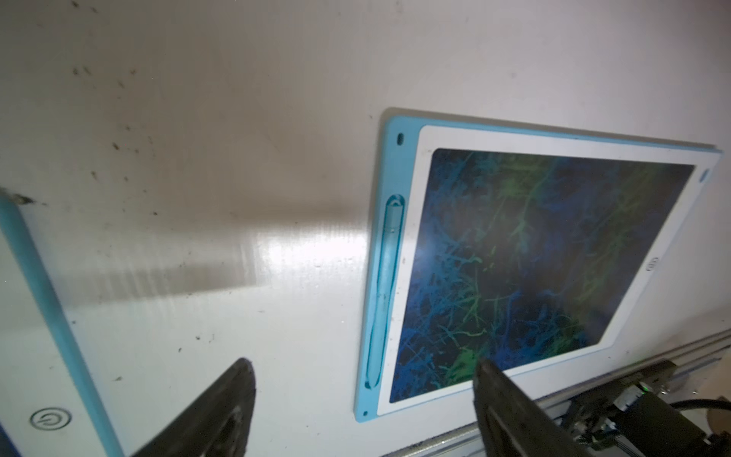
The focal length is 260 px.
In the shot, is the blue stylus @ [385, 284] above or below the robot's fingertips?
Above

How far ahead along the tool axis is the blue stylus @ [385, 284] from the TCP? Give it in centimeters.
4.9 cm

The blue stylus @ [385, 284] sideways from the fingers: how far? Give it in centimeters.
Right: 1.1 cm

